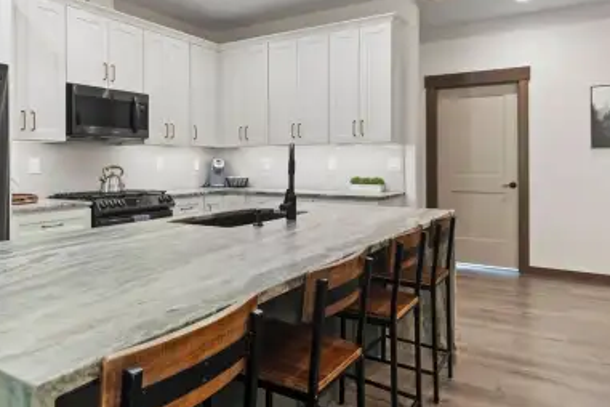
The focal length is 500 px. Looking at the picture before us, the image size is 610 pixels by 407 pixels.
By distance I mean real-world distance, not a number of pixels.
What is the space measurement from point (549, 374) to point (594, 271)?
2.76 m

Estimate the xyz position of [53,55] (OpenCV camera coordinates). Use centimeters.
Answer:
(-203, -119, 383)

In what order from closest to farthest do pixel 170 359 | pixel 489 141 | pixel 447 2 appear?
pixel 170 359, pixel 447 2, pixel 489 141

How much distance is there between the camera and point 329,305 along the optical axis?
5.51 ft

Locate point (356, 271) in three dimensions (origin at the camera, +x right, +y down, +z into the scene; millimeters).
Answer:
(168, 225, 1750)

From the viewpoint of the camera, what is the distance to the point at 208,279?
4.73 ft

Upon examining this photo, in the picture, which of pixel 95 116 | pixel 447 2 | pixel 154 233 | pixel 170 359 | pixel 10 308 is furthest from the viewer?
pixel 447 2

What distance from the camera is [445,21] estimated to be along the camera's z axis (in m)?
5.76

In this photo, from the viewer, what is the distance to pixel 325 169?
5.53 m

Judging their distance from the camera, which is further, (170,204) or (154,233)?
(170,204)

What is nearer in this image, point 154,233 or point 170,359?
point 170,359

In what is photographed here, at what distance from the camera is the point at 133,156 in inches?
196

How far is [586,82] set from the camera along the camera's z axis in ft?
17.5

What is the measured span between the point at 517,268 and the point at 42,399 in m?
5.78

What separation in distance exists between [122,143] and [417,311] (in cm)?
337

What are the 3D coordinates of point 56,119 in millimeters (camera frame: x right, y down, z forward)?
(-2018, -683, 3902)

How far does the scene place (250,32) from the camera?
19.3 ft

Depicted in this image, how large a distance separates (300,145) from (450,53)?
7.18ft

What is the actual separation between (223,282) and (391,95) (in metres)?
3.71

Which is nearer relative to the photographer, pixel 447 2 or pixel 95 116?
pixel 95 116

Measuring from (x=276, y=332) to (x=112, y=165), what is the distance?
11.3ft

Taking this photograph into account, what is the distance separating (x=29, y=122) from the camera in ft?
12.1

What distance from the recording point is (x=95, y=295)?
48.9 inches
